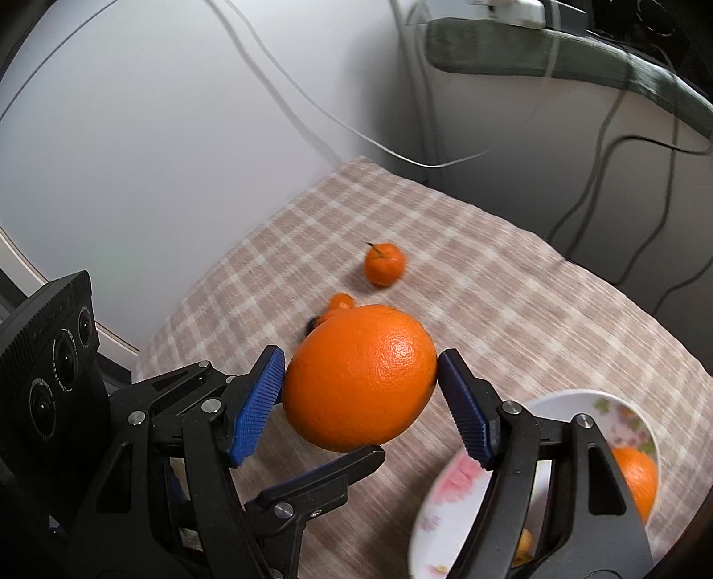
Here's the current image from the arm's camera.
what's the gap in depth from the spot at pixel (231, 204) to the spot at pixel (381, 133)
Give it in cm. Leave out the unit.
8.0

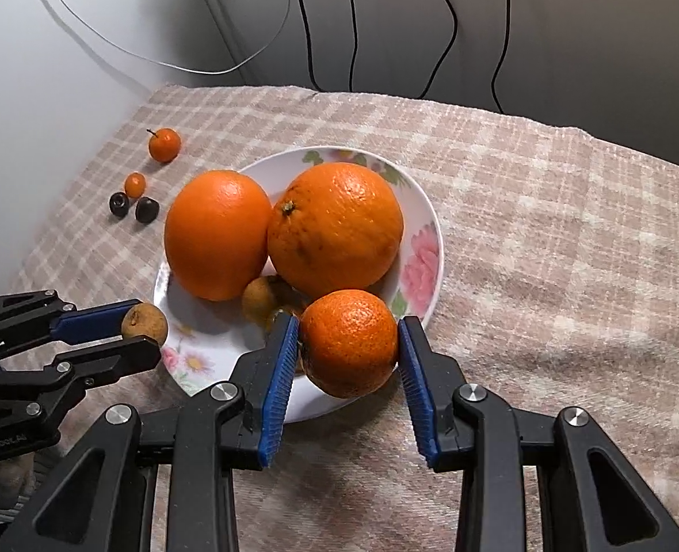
what's the gap in depth from the spot at pixel (244, 444) to the spot at pixel (539, 195)
Give it in cm. Leave out the unit.
13.4

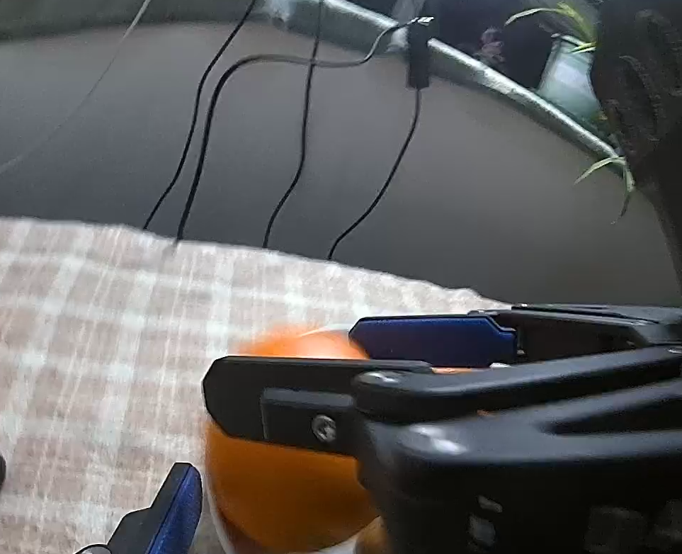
what's the gap in depth from the spot at pixel (627, 421) to the spot at pixel (469, 69)
Give it in cm. Leave out the unit.
35.3

